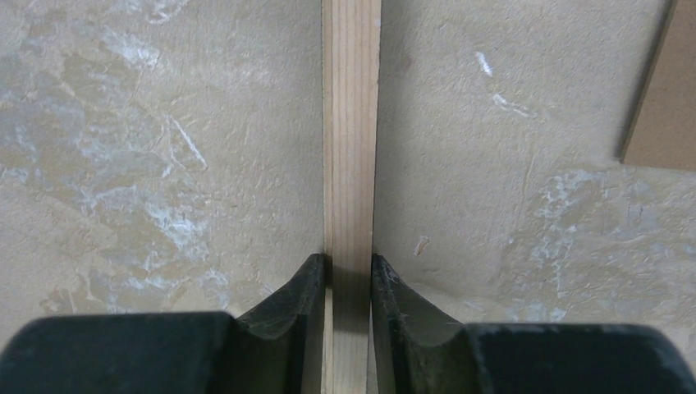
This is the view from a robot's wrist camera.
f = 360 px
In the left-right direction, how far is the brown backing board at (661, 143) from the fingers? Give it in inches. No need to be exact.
right: 4in

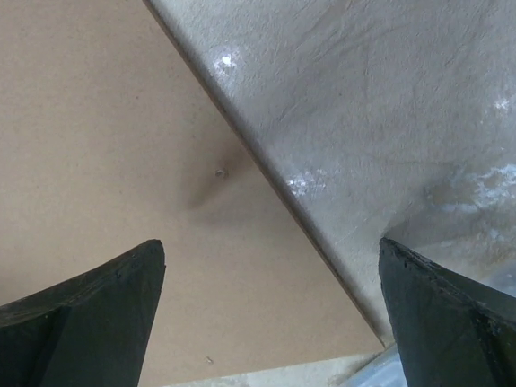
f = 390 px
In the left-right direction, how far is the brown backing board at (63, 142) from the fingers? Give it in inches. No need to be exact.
left: 3in

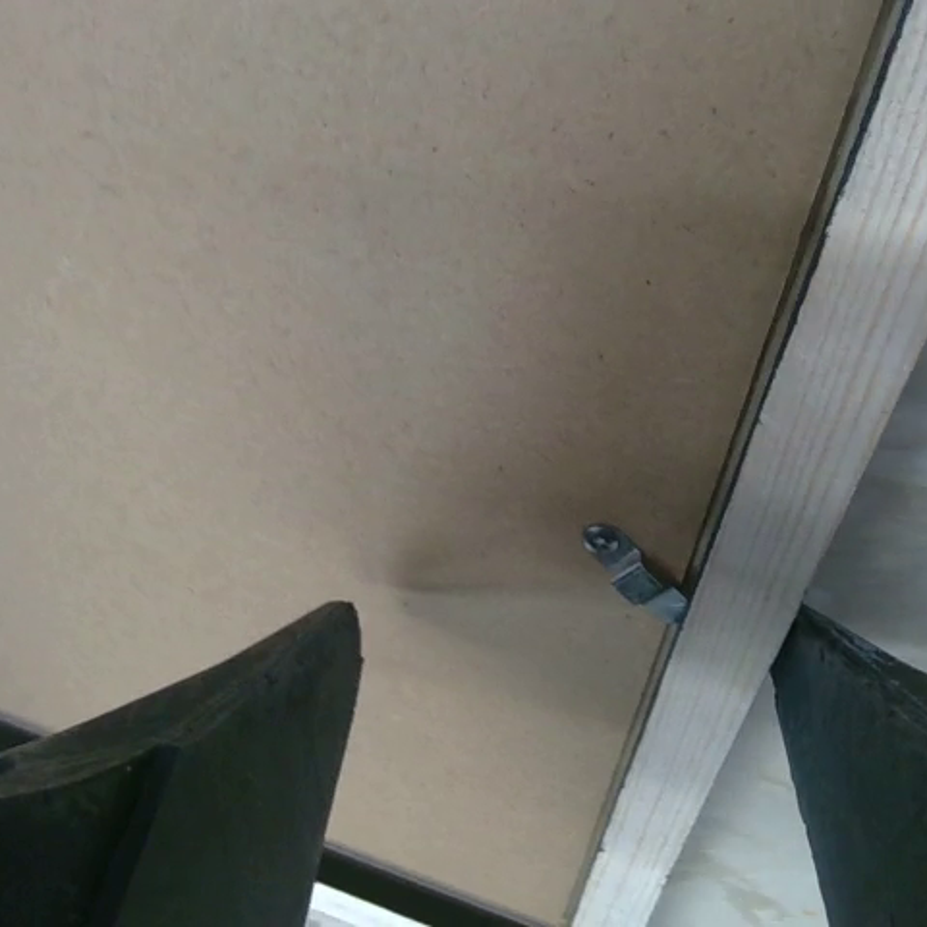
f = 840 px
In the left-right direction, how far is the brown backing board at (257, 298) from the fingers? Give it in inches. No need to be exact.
left: 2in

